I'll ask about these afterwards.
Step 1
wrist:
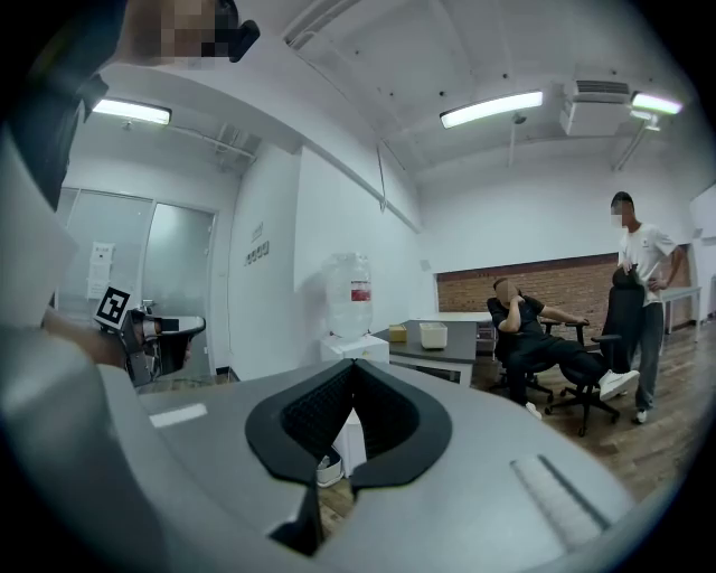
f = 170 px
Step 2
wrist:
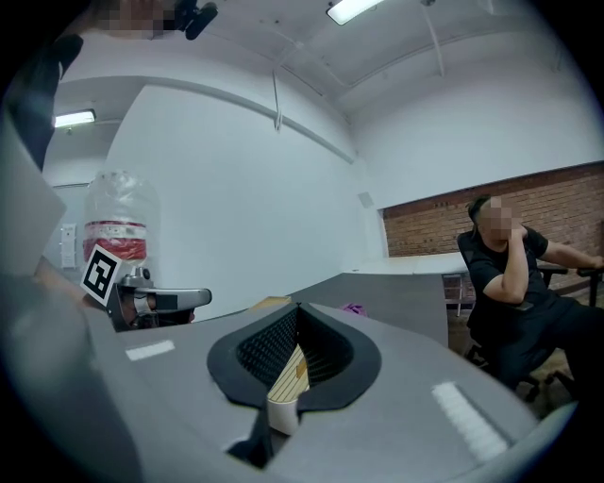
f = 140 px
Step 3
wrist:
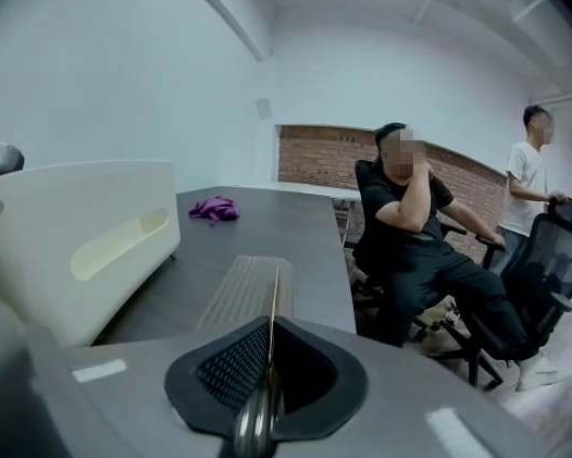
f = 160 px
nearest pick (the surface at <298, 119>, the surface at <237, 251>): The surface at <237, 251>.
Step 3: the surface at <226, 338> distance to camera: 0.07m.
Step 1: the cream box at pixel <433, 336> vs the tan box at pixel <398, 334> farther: The tan box.
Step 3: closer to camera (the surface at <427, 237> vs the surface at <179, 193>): The surface at <427, 237>.
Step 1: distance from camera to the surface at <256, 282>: 1.21m.
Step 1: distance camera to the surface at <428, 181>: 2.68m.
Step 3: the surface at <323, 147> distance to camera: 1.74m.
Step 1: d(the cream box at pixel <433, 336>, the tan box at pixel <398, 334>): 0.28m.
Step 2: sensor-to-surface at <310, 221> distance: 1.07m.
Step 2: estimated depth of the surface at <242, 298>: 0.66m.
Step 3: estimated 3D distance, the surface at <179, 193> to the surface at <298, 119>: 1.45m.
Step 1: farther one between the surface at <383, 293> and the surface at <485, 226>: The surface at <485, 226>.
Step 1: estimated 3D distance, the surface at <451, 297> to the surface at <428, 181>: 2.08m.
